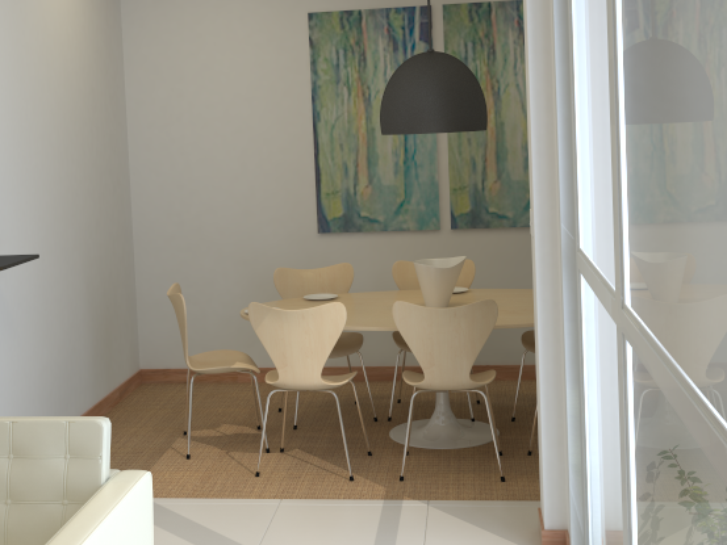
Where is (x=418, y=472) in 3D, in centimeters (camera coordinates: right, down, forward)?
(27, 101, 604)

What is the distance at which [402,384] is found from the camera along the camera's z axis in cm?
798

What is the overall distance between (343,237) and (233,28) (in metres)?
1.62

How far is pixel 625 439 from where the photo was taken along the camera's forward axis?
328 cm

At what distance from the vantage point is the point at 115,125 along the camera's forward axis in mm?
7719

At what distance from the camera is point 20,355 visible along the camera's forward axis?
6035 mm

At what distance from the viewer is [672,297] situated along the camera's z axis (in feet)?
8.05

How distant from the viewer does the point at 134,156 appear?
26.3 feet

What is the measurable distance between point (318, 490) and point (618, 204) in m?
3.02

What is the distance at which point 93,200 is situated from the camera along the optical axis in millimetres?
7261

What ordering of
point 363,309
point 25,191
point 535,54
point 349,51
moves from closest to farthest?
point 535,54 → point 25,191 → point 363,309 → point 349,51

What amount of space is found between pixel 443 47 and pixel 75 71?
2.44m

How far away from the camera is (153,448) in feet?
21.6

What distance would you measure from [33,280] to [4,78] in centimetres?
112

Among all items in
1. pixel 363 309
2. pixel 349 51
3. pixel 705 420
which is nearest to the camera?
pixel 705 420

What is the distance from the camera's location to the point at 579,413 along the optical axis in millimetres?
4665

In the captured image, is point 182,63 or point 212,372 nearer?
point 212,372

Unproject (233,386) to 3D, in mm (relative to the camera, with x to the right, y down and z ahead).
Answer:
(-898, 784, 8045)

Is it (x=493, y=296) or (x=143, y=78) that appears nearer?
(x=493, y=296)

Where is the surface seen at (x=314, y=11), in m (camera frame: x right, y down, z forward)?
(-0.33, -1.77, 7.77)

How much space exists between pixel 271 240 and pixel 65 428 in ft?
14.9

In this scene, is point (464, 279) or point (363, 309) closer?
point (363, 309)

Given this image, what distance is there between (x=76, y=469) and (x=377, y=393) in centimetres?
432
